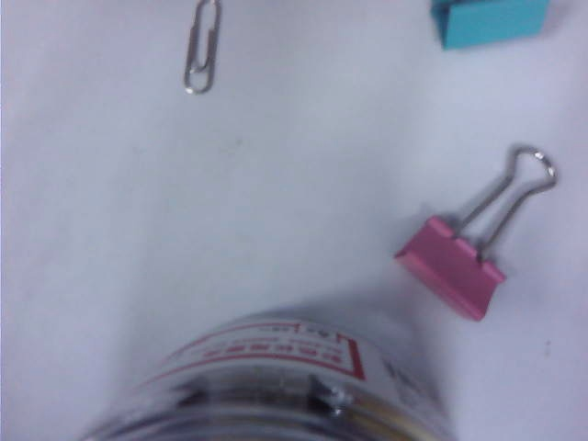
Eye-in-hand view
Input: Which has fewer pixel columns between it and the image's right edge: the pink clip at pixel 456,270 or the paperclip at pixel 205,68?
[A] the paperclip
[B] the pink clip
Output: B
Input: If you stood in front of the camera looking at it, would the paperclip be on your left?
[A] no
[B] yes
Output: A
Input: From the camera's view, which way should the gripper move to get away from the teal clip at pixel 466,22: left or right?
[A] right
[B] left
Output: B
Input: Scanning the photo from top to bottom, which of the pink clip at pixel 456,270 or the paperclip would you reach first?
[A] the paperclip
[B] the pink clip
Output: A
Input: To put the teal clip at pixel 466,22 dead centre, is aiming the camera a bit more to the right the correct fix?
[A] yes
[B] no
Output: A
